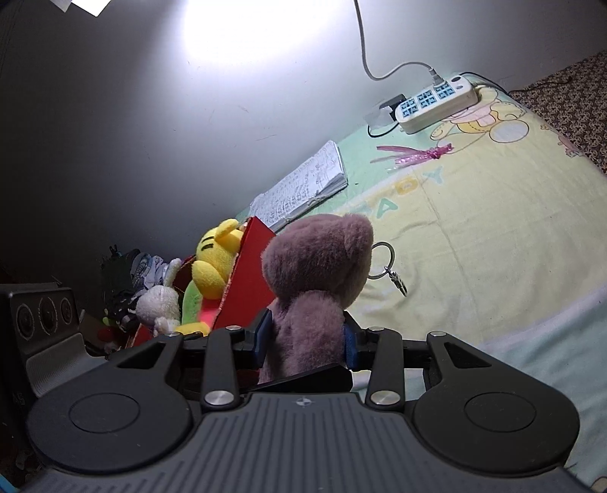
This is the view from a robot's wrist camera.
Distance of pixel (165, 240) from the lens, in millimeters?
964 mm

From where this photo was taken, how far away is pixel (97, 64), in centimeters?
50.6 cm

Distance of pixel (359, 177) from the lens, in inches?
20.0 in

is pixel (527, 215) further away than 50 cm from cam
nope

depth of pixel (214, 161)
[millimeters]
737 mm

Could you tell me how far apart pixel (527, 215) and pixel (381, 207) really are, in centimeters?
21.8 cm

